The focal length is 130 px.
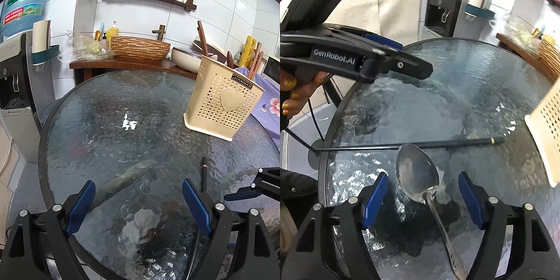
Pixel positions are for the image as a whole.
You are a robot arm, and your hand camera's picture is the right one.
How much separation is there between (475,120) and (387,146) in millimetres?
114

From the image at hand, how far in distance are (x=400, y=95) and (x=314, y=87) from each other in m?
0.115

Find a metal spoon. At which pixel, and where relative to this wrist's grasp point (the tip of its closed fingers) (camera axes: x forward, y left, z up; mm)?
(417,172), offset (-10, 6, 6)

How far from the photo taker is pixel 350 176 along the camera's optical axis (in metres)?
0.119

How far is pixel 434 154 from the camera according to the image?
0.136m

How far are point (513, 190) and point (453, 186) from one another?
0.079 meters

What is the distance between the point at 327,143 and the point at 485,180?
7.35 inches

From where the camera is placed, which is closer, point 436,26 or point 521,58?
point 521,58

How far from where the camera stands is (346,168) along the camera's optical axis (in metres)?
0.122

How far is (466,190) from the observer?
3.67 inches

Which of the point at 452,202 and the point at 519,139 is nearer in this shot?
the point at 452,202

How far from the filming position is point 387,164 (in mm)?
128

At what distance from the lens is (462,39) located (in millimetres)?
302

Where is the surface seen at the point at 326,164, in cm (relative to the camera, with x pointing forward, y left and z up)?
(12.1, 10.6, -2.8)

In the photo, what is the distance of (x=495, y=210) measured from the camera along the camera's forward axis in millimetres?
62

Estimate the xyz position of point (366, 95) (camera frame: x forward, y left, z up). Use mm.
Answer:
(168, 75, 62)

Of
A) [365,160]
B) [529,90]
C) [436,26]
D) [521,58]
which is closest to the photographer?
[365,160]

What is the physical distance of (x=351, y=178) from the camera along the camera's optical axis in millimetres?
118
